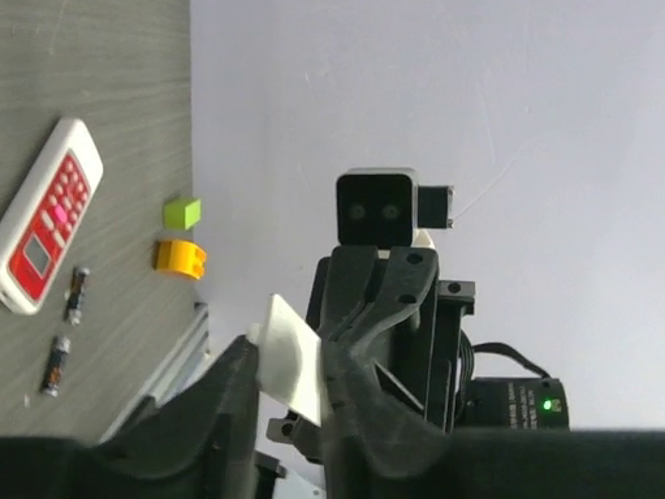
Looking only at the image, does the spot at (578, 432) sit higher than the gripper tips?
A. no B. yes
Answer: A. no
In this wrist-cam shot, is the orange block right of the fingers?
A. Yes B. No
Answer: B. No
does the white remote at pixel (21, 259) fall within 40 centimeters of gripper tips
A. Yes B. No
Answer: A. Yes
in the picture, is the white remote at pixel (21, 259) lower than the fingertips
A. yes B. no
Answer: B. no
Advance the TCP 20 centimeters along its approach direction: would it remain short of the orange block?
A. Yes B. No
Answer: A. Yes
